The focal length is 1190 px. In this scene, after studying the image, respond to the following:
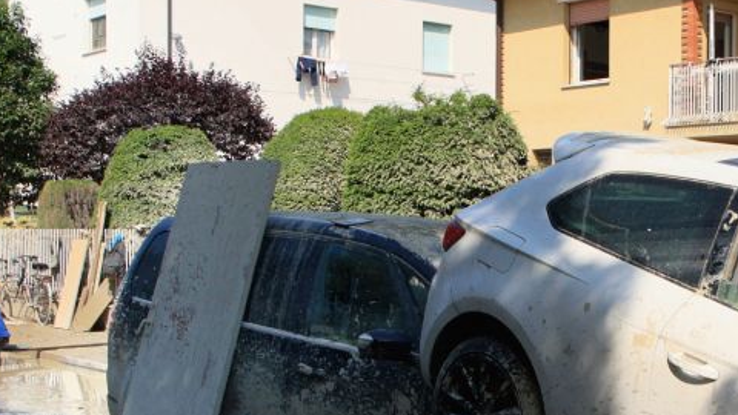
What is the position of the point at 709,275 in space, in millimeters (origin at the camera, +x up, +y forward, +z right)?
(-248, 4209, 1233)

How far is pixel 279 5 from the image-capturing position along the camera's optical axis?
93.7ft

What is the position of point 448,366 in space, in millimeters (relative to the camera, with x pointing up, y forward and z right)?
(-671, 5033, 337)

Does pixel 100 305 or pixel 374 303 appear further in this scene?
pixel 100 305

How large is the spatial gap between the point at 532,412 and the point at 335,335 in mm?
1918

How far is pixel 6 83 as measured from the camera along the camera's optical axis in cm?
2560

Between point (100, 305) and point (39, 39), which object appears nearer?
point (100, 305)

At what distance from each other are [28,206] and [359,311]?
2267 cm

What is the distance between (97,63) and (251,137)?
5.50 meters

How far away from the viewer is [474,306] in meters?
4.94

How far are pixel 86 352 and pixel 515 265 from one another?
1142 cm

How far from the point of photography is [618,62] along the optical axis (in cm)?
2059

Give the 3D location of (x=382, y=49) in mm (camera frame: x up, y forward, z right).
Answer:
(3894, 29931, 374)

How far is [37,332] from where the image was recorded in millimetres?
17612

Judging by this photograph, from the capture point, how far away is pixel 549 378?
14.7 ft

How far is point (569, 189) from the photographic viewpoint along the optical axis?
495 centimetres

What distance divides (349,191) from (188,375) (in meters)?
9.55

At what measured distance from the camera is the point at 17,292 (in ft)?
65.7

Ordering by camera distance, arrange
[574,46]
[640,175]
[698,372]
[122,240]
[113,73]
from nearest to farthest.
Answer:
1. [698,372]
2. [640,175]
3. [122,240]
4. [574,46]
5. [113,73]

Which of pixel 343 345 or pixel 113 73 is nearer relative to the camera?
pixel 343 345

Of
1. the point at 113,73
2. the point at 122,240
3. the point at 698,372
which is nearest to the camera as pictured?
the point at 698,372

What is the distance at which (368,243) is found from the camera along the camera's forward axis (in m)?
6.42

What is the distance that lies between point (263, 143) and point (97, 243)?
720cm
